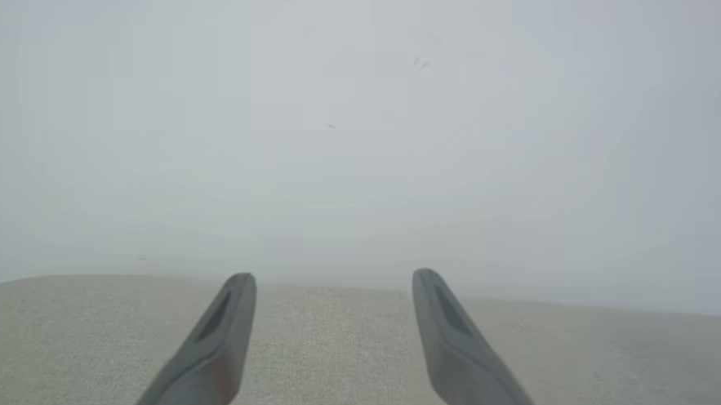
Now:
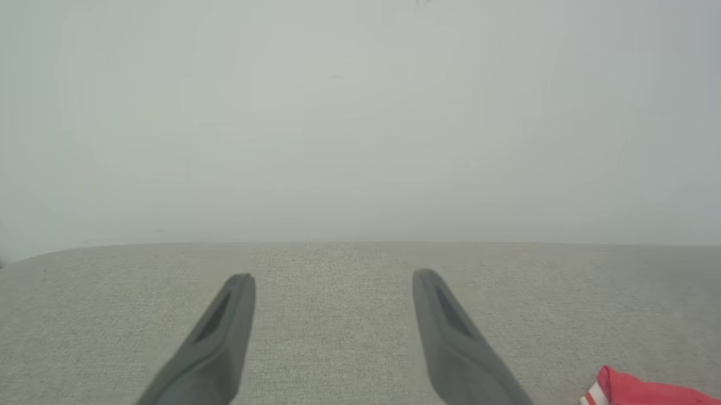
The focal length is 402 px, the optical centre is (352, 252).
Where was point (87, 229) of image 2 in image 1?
[69, 252]
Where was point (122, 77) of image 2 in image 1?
[121, 108]
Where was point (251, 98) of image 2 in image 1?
[248, 139]
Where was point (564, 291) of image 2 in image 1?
[538, 356]
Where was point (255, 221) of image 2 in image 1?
[240, 256]
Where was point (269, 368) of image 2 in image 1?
out of view
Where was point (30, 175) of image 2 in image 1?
[16, 194]
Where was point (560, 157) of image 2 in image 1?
[540, 217]
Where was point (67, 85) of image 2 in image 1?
[65, 111]
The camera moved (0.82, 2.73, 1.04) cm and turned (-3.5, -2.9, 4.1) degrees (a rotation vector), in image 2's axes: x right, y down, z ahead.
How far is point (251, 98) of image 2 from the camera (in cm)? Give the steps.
In image 1: (248, 139)
Lens distortion: small
Without the rotation = (248, 139) rotated by (3.5, 2.9, -4.1) degrees = (259, 121)
Disparity in y = 121 - 98 = 23 px
Pixels from centre = 121 - 252 = -131 px
Depth = (focal length * move down - pixels from centre * move ahead) / disparity = (402 * 2.73 - (-131) * 1.04) / 23 = (1097.46 - (-136.24)) / 23 = 1233.7 / 23 = 53.6 cm
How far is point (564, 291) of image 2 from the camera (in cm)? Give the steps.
In image 1: (538, 356)
Lens distortion: small
Without the rotation = (538, 356) rotated by (3.5, 2.9, -4.1) degrees = (567, 318)
Disparity in y = 318 - 291 = 27 px
Pixels from centre = 318 - 252 = 66 px
Depth = (focal length * move down - pixels from centre * move ahead) / disparity = (402 * 2.73 - 66 * 1.04) / 27 = (1097.46 - 68.64) / 27 = 1028.82 / 27 = 38.1 cm
